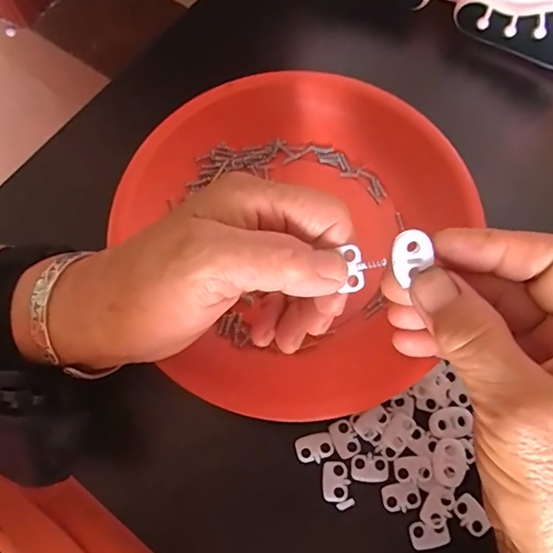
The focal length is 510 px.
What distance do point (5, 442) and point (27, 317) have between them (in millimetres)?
48

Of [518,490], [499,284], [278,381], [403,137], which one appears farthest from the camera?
[403,137]

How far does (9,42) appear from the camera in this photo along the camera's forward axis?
1.39 metres

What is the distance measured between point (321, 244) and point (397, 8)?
23.6cm

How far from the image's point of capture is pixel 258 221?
0.20 m

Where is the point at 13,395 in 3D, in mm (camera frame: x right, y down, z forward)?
(-104, 47, 201)

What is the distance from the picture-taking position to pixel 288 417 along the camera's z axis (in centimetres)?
24.3

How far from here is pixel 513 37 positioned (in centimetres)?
31.6

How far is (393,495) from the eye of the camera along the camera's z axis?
9.94 inches

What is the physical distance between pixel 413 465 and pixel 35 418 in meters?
0.18

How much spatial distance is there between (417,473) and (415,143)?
18.3 centimetres

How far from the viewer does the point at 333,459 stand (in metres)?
0.26

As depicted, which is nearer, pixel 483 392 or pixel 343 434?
pixel 483 392

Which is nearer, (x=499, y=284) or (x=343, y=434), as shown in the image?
(x=499, y=284)

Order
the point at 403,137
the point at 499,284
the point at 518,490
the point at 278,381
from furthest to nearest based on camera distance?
the point at 403,137, the point at 278,381, the point at 499,284, the point at 518,490

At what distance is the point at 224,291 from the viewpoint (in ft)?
0.59

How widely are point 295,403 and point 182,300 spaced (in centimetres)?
9.8

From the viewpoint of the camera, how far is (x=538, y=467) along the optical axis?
155 mm

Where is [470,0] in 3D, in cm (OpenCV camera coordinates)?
(12.1, -17.1, 31.5)

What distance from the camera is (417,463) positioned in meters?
0.26

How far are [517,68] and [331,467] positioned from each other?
289 mm

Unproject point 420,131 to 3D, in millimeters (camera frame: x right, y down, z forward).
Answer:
(84, -85, 297)

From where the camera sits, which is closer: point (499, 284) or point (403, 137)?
point (499, 284)
